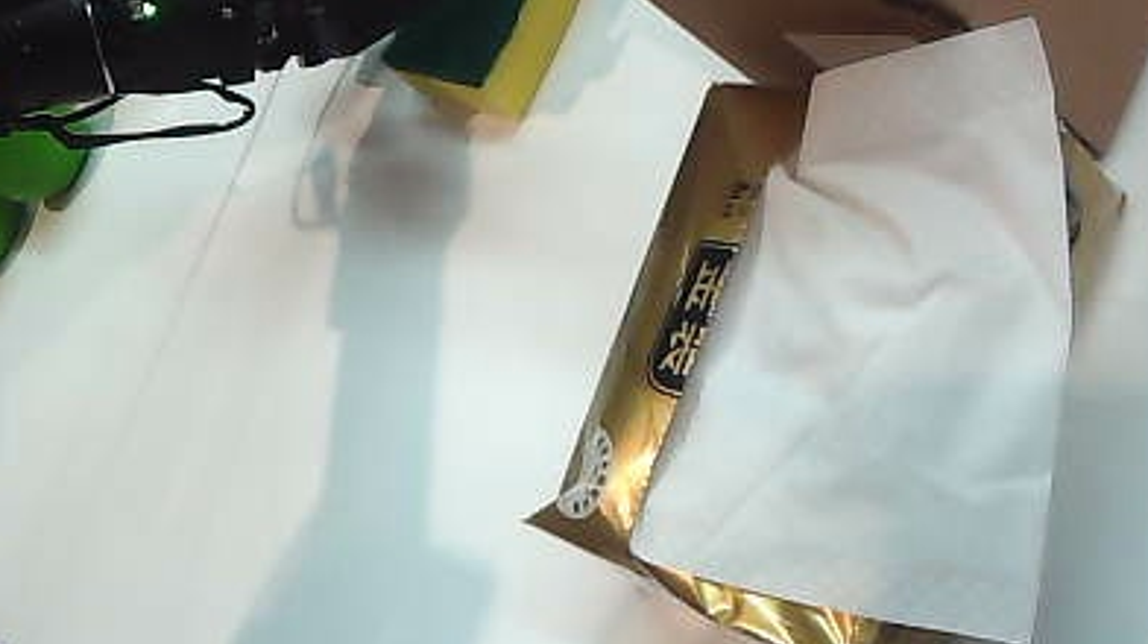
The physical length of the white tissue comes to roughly 12.4 centimetres.
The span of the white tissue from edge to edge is 7.6 centimetres.
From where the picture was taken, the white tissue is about 29.1 centimetres away.
